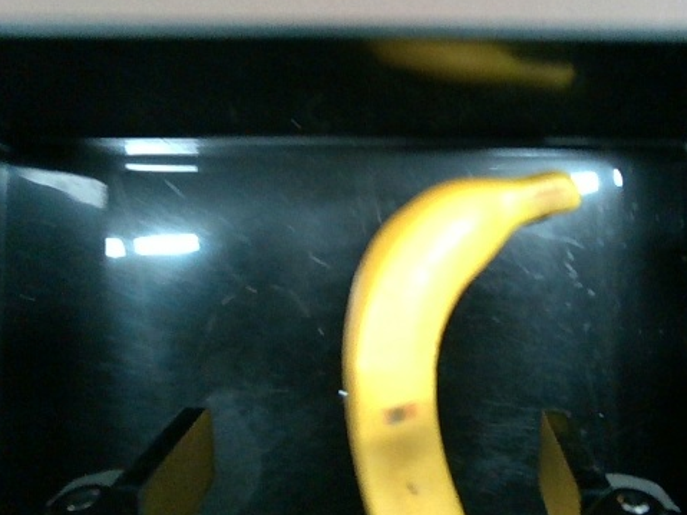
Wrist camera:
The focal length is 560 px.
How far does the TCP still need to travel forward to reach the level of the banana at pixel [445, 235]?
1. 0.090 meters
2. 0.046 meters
2. 0.046 meters

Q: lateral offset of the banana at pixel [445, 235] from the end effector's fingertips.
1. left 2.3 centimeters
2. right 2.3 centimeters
2. right 2.3 centimeters

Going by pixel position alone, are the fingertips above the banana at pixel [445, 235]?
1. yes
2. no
2. no

